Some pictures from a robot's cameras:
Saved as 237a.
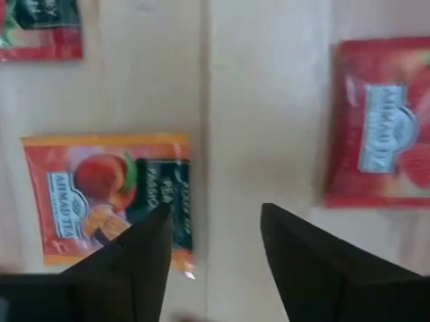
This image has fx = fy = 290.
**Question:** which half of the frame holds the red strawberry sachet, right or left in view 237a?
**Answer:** right

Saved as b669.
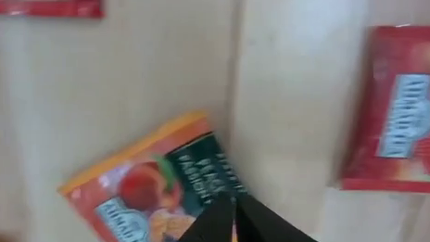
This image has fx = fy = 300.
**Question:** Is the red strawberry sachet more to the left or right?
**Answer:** right

